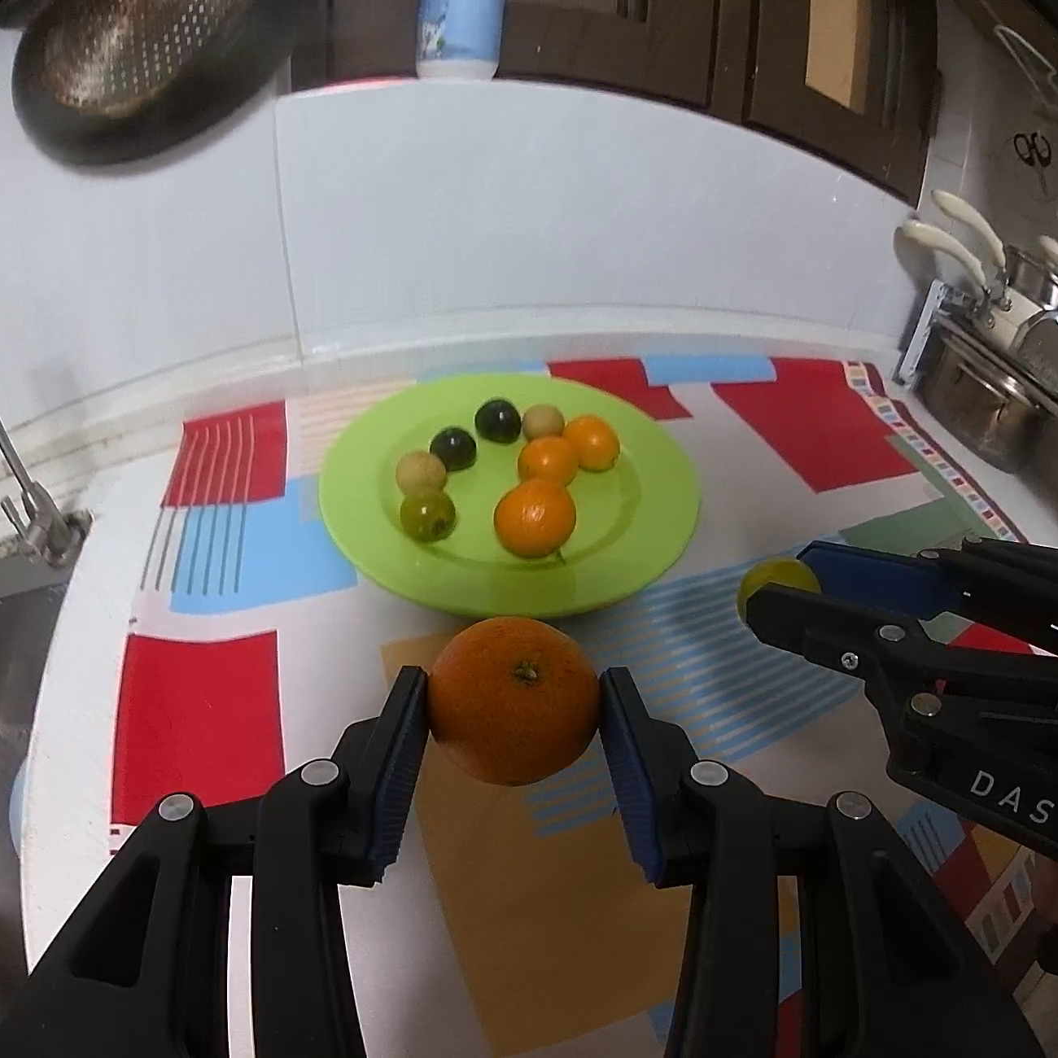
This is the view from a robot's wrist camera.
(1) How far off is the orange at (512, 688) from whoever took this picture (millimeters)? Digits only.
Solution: 97
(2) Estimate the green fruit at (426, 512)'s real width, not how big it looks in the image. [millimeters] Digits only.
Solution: 29
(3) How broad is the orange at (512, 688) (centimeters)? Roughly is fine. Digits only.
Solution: 4
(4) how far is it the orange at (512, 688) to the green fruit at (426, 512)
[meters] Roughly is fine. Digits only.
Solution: 0.16
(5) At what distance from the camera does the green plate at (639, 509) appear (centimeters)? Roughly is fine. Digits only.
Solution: 28
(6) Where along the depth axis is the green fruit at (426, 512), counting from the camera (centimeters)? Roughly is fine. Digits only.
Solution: 25
